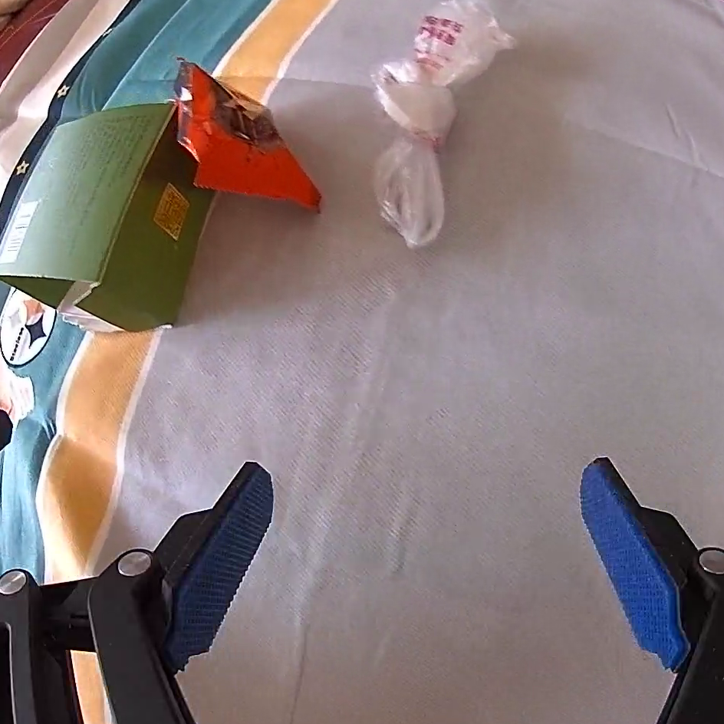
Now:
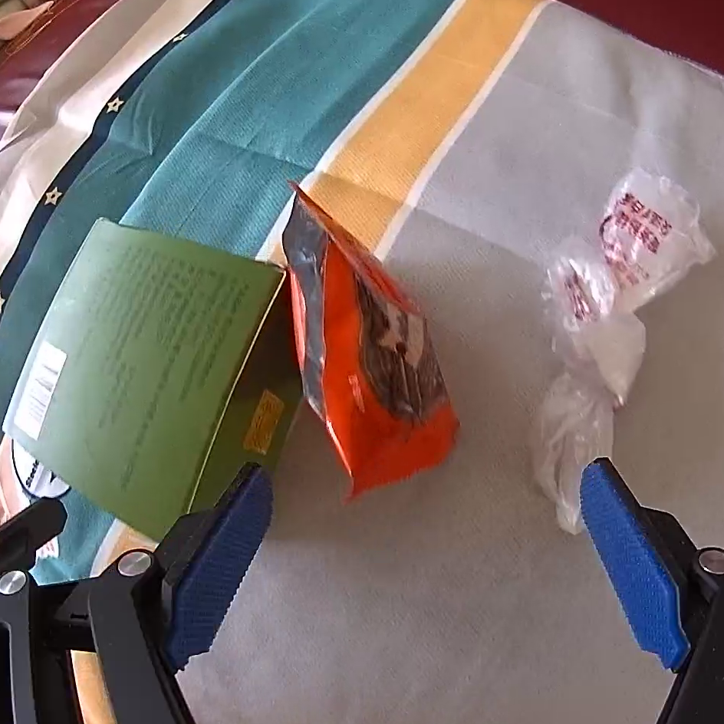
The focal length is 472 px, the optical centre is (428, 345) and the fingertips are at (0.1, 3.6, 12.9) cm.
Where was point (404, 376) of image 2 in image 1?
[241, 120]
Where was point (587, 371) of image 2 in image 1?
[402, 127]
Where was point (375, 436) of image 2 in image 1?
[221, 152]
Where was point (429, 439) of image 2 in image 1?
[270, 169]
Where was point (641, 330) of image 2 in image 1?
[443, 91]
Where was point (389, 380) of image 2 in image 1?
[231, 121]
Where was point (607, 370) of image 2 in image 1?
[414, 119]
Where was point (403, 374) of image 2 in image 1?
[240, 119]
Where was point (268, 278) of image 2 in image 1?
[166, 108]
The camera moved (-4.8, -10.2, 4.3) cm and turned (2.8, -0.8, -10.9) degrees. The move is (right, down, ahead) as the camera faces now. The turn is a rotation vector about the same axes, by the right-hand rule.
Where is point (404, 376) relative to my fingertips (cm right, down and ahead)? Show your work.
Match in image 1: (241, 120)
Lens distortion: too large to triangulate
Depth by eye: about 12.6 cm
Right of the camera = (x - centre x) * depth / focal length = (404 - 428) * 12.6 / 472 = -0.6 cm
Down from the camera = (y - centre y) * depth / focal length = (376 - 345) * 12.6 / 472 = 0.8 cm
Offset = (right, down, depth) - fingertips = (-0.6, 0.8, 12.6) - (0.1, 3.6, 12.9) = (-0.7, -2.8, -0.3) cm
Would the fingertips close on that exact spot? no
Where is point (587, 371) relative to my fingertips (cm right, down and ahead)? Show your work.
Match in image 1: (402, 127)
Lens distortion: too large to triangulate
Depth by eye: about 16.0 cm
Right of the camera: about 5.6 cm
Down from the camera: about 0.9 cm
Offset = (right, down, depth) - fingertips = (5.6, 0.9, 16.0) - (0.1, 3.6, 12.9) = (5.5, -2.7, 3.1) cm
Would the fingertips close on that exact spot? no
